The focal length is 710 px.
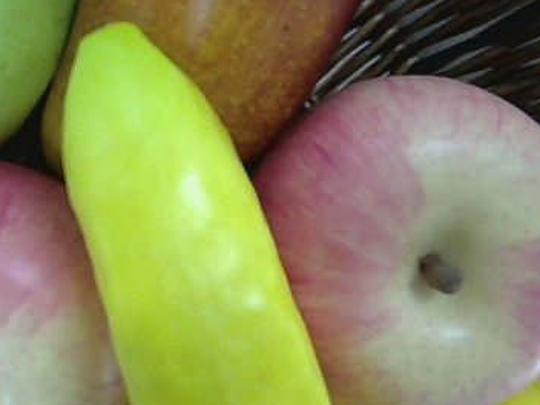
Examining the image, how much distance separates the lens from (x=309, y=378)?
13.4 centimetres

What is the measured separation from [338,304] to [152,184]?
54mm

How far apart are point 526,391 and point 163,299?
9.5 cm

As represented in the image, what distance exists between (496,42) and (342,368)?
0.103 metres

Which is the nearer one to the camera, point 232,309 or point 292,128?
point 232,309

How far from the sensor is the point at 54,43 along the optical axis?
159 millimetres

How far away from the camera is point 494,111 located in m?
0.162

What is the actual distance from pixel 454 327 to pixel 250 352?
0.166ft

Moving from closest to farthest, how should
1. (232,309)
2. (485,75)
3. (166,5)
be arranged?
(232,309) < (166,5) < (485,75)

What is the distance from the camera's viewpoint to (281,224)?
156 millimetres

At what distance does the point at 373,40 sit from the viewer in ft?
0.705

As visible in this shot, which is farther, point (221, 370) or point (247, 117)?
point (247, 117)

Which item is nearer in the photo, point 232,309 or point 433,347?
point 232,309

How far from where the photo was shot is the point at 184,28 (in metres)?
0.148

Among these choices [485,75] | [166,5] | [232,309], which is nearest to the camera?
[232,309]

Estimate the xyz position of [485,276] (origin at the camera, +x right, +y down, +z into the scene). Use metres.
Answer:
(0.046, 0.016, 0.156)

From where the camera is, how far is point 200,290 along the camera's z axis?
12.4cm

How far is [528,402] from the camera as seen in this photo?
0.567 feet

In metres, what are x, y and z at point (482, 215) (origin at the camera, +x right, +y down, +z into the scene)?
(0.045, 0.003, 0.154)

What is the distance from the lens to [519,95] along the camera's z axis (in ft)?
0.670

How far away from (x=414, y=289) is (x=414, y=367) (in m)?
0.017

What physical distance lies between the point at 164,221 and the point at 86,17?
0.063 metres

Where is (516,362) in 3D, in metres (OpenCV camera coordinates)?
(0.053, 0.034, 0.160)
